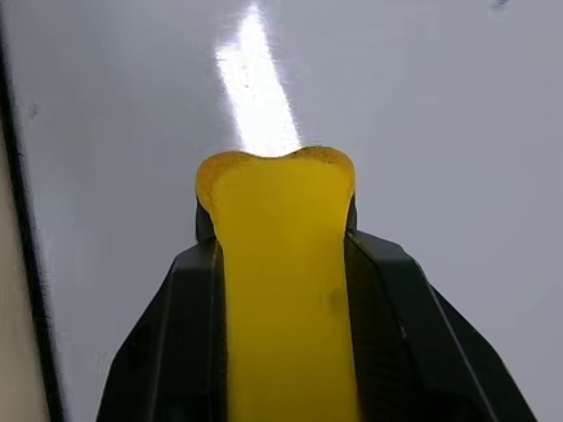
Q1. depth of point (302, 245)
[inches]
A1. Point (302, 245) sits about 3.6 in away.

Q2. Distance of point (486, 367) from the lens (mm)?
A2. 66 mm from the camera.

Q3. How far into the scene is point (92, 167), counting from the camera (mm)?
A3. Depth: 132 mm.

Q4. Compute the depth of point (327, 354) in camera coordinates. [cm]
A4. Roughly 8.5 cm.

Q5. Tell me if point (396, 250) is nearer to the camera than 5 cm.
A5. No

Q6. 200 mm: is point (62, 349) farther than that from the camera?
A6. No

